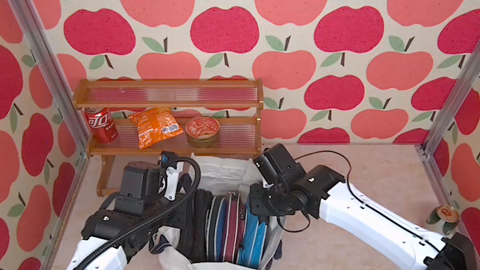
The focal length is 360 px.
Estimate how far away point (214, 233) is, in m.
0.805
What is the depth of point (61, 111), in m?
1.123
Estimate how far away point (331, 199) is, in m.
0.573
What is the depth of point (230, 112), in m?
1.178
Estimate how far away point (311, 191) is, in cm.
58.9
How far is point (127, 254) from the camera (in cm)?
53.9
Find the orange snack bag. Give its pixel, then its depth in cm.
(155, 125), 100.6 cm
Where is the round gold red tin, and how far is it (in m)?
(200, 131), 1.006 m
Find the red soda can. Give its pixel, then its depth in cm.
(101, 124), 96.1 cm
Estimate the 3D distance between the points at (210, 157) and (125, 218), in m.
0.324
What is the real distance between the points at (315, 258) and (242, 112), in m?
0.521
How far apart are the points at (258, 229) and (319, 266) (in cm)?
26.4
